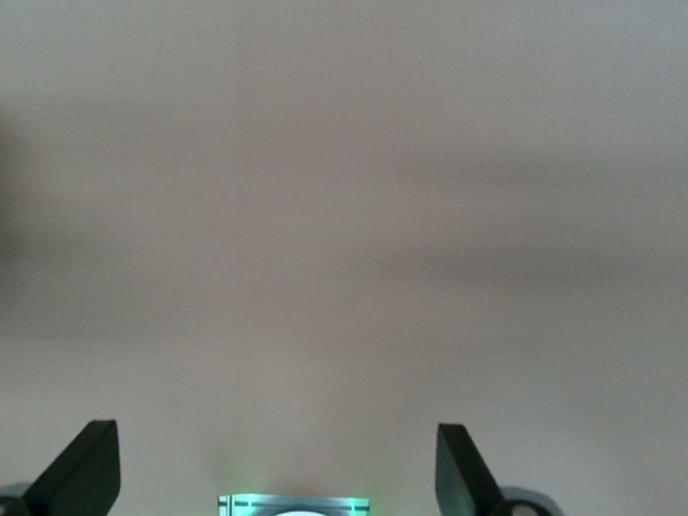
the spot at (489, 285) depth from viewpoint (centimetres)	59.4
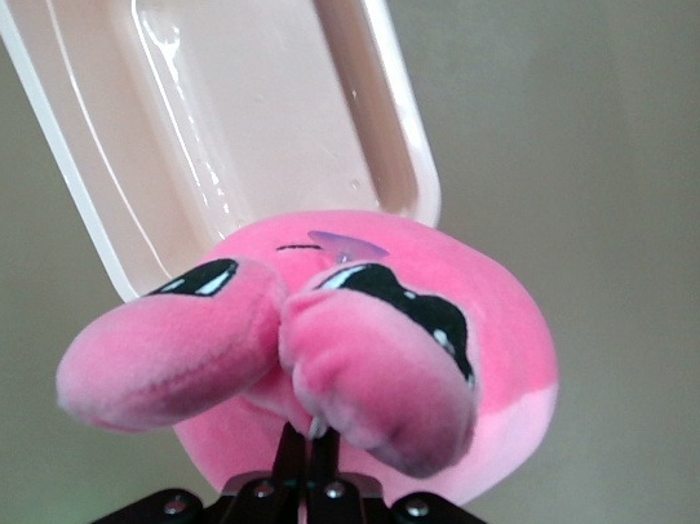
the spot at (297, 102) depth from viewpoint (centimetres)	45.7
